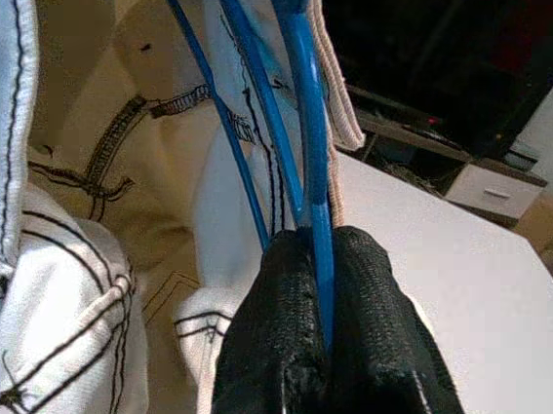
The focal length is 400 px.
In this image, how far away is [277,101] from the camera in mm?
103

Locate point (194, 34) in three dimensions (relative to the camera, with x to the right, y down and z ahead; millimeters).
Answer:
(-36, -75, 171)

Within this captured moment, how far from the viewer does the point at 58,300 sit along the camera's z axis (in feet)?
0.389

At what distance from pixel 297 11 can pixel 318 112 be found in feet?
0.060

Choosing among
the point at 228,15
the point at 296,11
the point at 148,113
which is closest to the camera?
the point at 296,11

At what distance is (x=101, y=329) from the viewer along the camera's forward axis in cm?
12.7

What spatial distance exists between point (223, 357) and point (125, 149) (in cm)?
19.0

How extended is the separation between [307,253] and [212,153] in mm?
114

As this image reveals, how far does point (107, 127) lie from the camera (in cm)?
22.4

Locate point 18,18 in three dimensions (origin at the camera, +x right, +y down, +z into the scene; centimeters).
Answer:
(-6.2, -4.5, 9.5)

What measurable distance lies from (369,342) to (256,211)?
9.5 centimetres

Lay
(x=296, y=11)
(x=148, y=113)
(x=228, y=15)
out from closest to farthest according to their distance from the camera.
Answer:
(x=296, y=11)
(x=228, y=15)
(x=148, y=113)

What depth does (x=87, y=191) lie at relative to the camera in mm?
238

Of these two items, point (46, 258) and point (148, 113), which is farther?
point (148, 113)

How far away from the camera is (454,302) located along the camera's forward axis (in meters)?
0.418

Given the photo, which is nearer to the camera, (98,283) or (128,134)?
(98,283)

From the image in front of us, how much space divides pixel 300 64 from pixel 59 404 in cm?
11.2

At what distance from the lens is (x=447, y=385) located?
5.9 centimetres

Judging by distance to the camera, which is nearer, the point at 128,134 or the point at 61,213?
the point at 61,213

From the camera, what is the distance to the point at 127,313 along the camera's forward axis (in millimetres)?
139

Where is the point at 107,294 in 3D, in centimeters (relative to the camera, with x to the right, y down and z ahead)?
(-5.6, 2.9, 13.2)

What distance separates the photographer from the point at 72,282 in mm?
125

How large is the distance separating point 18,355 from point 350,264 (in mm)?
97
